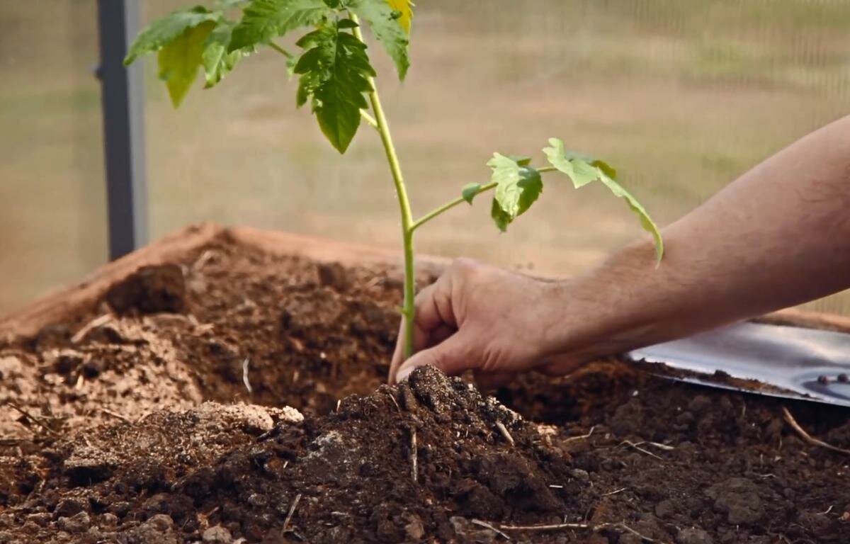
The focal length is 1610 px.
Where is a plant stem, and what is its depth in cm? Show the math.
Location: (402, 207)
Edge pixels: (356, 16), (412, 353)
Size in pixels = √((412 - 356)² + (353 - 16)²) = 342 px
True size ≈ 22.3 cm
Distance = focal length × true size / size in pixels = 1610 × 22.3 / 342 = 105.0 cm
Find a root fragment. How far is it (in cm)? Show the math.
Location: (413, 455)
Edge pixels: (412, 425), (414, 483)
Size in pixels = √((414 - 412)² + (483 - 425)²) = 58 px
True size ≈ 3.3 cm
Distance = focal length × true size / size in pixels = 1610 × 3.3 / 58 = 91.6 cm
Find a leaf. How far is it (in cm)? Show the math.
Location: (335, 80)
Edge pixels: (330, 25), (341, 151)
Size in pixels = √((341 - 330)² + (151 - 25)²) = 126 px
True size ≈ 7.4 cm
Distance = focal length × true size / size in pixels = 1610 × 7.4 / 126 = 94.6 cm
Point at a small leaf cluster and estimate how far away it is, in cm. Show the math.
Location: (530, 185)
Edge pixels: (466, 185), (646, 211)
Size in pixels = √((646 - 466)² + (211 - 185)²) = 182 px
True size ≈ 11.0 cm
Distance = focal length × true size / size in pixels = 1610 × 11.0 / 182 = 97.3 cm
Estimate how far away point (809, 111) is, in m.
1.286
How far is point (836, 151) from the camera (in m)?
1.016
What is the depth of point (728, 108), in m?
1.320
